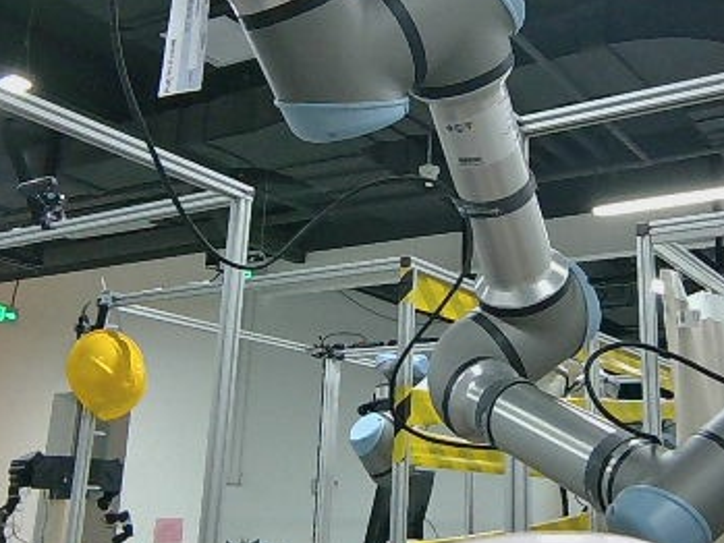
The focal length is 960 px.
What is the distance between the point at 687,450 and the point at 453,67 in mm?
414

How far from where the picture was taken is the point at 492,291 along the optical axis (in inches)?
42.17

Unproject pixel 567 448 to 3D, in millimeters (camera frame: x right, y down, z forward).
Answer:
(193, 167, 902)

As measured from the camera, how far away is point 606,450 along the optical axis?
854 mm

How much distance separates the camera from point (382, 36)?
33.96 inches

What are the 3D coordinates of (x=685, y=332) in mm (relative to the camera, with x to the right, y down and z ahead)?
(755, 145, 2196)

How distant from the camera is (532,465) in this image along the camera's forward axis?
94.9 cm

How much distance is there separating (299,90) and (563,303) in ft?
1.307

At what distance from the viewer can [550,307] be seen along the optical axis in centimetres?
106.4

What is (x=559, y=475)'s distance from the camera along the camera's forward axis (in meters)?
0.909

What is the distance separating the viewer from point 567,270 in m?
1.075

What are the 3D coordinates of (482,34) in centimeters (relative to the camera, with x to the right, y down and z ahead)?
(11.6, -23.1, 91.4)

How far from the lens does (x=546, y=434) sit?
928 mm

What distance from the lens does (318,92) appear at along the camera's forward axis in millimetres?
872
